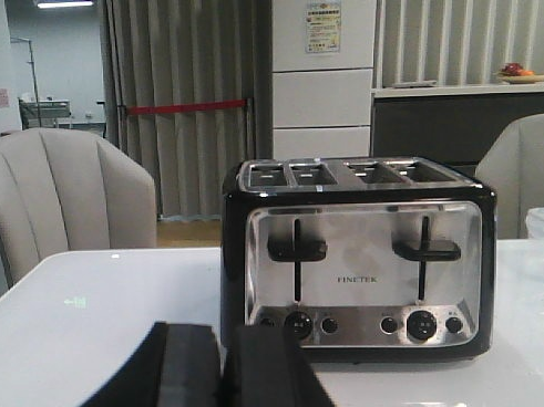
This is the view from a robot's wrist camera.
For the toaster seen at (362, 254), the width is 24.9 cm.
